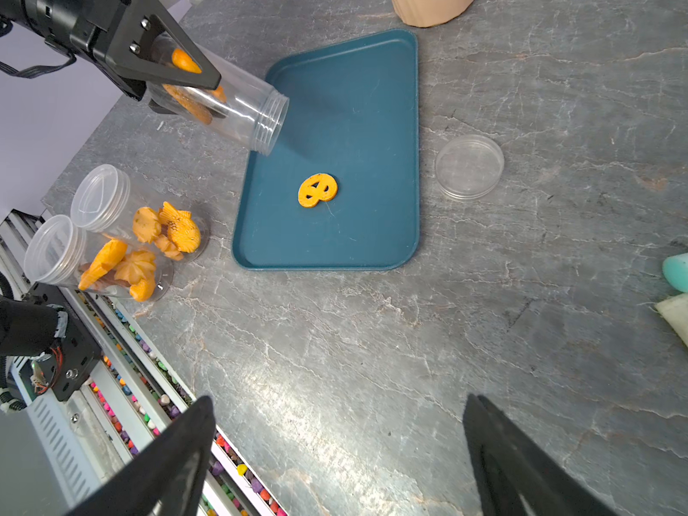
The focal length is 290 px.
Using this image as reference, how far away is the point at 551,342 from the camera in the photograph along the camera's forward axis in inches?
9.52

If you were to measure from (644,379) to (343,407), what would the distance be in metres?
0.23

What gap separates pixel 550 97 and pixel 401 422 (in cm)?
33.7

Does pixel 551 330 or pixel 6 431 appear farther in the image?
pixel 6 431

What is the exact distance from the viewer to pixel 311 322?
304mm

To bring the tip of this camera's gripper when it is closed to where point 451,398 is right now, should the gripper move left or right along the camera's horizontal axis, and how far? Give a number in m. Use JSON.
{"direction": "right", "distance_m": 0.092}

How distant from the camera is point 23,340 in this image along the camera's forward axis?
0.35 m

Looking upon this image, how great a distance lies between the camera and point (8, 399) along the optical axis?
1.286ft

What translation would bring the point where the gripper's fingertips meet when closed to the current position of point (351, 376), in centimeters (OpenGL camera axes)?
(0.8, -5.6, -18.1)

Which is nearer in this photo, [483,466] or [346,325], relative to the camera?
[483,466]

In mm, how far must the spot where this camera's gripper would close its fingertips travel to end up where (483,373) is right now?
198

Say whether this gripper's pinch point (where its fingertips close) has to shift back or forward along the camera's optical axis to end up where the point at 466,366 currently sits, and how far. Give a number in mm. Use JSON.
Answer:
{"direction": "forward", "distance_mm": 157}

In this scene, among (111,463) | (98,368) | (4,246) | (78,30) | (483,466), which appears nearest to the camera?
(483,466)

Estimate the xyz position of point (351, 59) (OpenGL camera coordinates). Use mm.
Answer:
(10, 257, -396)

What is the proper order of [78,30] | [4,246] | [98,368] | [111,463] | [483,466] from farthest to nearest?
[4,246] → [98,368] → [111,463] → [78,30] → [483,466]

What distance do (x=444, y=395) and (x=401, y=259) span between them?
0.12 meters

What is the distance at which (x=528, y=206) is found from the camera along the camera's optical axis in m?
0.28

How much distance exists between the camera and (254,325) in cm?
32.2

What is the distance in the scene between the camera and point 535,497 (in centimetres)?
6.2

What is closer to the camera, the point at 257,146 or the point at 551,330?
the point at 551,330

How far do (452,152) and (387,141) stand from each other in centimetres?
7.5

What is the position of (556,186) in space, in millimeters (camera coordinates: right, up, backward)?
(200, 63, -276)

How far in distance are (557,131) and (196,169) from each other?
45.5cm

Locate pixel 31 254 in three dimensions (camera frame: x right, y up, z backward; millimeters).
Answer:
(-309, 3, -279)

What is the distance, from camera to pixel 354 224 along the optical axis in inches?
12.59

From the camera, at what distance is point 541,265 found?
260 millimetres

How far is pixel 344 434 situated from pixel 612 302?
0.809ft
